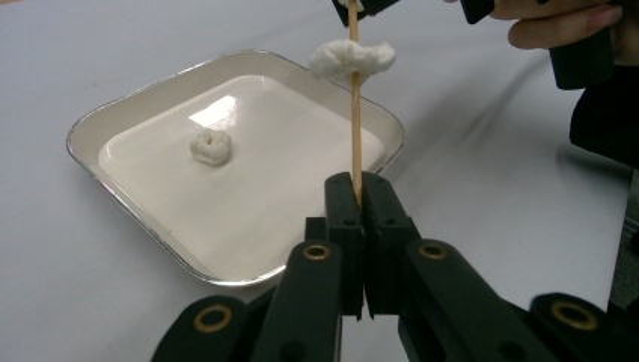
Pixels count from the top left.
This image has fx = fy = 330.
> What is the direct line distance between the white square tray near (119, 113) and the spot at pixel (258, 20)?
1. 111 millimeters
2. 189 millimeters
2.
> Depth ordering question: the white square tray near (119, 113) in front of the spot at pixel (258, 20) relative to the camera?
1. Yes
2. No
1.
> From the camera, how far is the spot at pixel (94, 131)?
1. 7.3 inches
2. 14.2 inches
1.
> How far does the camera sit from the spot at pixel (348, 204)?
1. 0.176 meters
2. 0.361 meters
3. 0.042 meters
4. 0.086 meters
4.
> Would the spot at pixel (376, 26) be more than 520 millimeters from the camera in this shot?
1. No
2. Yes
1.
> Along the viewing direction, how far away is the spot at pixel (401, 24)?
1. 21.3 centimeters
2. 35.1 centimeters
2.
